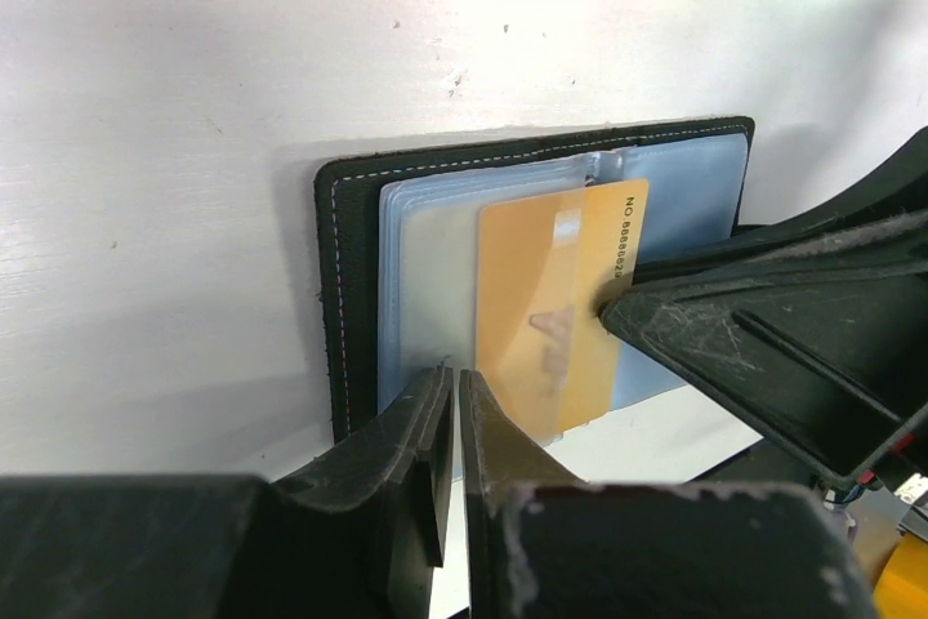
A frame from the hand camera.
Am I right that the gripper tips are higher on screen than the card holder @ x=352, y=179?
no
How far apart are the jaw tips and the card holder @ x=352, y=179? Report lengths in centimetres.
5.9
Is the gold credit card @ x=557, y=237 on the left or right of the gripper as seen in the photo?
right
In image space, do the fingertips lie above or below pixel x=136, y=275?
below
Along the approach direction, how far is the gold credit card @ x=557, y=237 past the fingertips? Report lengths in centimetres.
3.2
